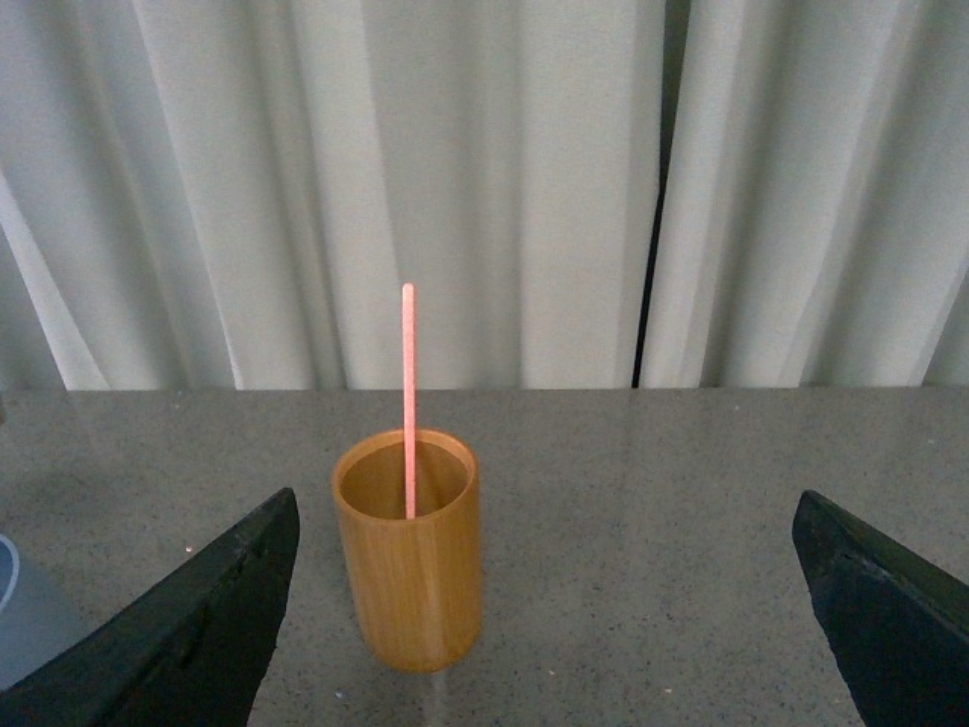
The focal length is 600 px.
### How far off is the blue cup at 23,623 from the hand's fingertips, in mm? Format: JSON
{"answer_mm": 313}

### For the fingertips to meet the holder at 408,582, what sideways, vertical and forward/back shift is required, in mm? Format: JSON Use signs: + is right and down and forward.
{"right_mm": -50, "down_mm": 189, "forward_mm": 145}

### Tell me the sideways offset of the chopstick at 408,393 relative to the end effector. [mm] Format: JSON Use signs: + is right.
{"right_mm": -55}

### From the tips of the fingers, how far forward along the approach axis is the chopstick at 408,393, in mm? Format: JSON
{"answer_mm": 227}

